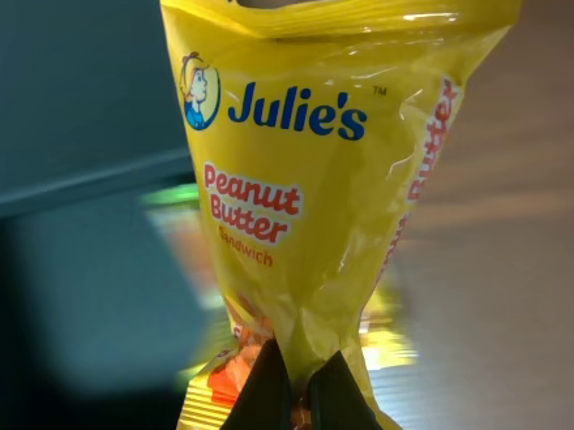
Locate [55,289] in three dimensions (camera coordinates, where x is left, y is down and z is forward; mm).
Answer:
(173, 56, 317)

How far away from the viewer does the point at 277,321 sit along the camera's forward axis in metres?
0.085

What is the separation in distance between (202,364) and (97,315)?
3.41 inches

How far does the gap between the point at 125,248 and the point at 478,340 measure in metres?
0.244

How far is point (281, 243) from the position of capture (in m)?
0.085

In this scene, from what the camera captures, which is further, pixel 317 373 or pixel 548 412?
pixel 548 412

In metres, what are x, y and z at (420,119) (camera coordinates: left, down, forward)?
(-0.025, -0.018, 0.078)

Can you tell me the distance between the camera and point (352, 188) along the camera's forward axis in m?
0.080

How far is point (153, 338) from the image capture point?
11.99 inches

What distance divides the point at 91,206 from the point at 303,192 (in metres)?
0.263

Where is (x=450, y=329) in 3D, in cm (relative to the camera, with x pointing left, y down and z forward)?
(-10.4, 7.3, 26.7)

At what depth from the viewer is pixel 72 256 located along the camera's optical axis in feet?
1.021

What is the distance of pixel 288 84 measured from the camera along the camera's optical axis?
0.081 metres

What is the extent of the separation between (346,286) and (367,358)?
0.705 ft

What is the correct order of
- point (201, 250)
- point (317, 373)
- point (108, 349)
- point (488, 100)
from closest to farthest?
1. point (317, 373)
2. point (488, 100)
3. point (201, 250)
4. point (108, 349)

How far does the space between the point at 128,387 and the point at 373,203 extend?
297mm

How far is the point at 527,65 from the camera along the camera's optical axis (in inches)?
9.59

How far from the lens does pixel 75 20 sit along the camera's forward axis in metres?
0.274

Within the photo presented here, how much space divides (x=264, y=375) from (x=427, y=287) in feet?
0.706

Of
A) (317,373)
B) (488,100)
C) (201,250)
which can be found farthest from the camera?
(201,250)

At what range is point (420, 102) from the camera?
77 mm

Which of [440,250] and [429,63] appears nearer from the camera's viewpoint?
[429,63]

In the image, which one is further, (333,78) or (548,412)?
(548,412)
